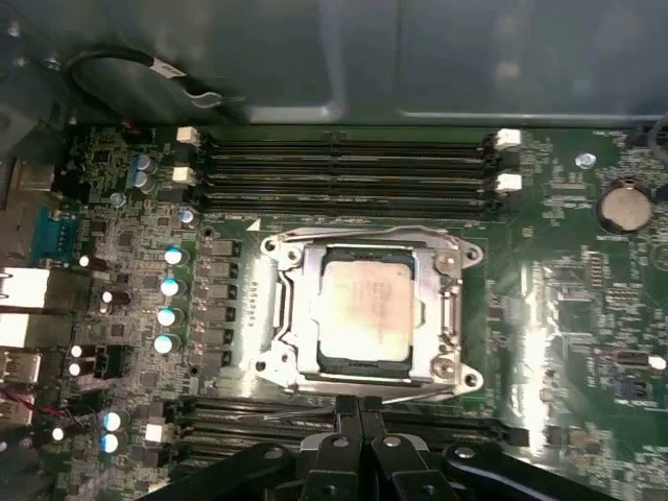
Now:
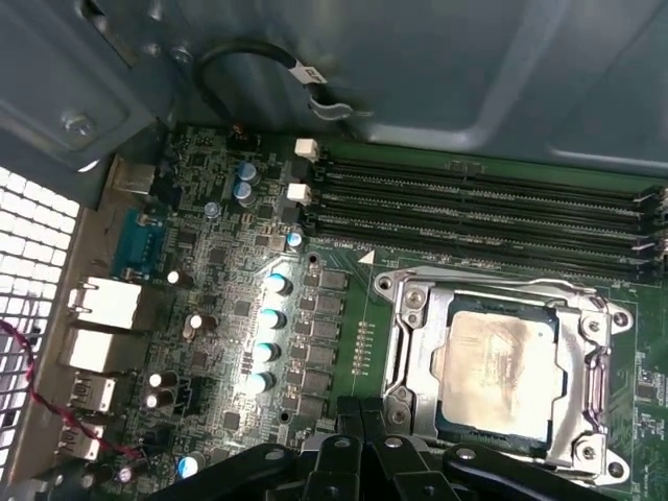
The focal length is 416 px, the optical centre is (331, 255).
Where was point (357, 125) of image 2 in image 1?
[238, 110]
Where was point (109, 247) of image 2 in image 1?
[23, 241]
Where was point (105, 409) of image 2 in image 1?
[35, 381]
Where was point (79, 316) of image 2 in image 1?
[0, 302]
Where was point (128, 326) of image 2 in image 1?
[41, 305]
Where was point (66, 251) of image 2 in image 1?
out of view
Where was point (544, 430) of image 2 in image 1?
[406, 354]
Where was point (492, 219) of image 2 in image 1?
[358, 179]
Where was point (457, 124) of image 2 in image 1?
[316, 99]
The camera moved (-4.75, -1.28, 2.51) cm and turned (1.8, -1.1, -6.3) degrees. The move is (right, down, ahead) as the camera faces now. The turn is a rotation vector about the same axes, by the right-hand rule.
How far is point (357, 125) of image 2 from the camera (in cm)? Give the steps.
Same point in image 1: (238, 110)
Lens distortion: small
Without the rotation = (238, 110) rotated by (-1.8, 1.1, 6.3) degrees = (263, 116)
Disparity in x = 263 - 357 = -94 px
Pixels from centre = 263 - 331 = -68 px
Depth = (focal length * move right - pixels from centre * move ahead) / disparity = (416 * (-4.75) - (-68) * 2.51) / (-94) = (-1976 - (-170.68)) / (-94) = -1805.32 / (-94) = 19.2 cm
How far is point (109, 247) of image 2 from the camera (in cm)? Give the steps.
Same point in image 1: (23, 241)
Lens distortion: small
Without the rotation = (23, 241) rotated by (-1.8, 1.1, 6.3) degrees = (38, 221)
Disparity in x = 38 - 109 = -71 px
Pixels from centre = 38 - 331 = -293 px
Depth = (focal length * move right - pixels from centre * move ahead) / disparity = (416 * (-4.75) - (-293) * 2.51) / (-71) = (-1976 - (-735.43)) / (-71) = -1240.57 / (-71) = 17.5 cm
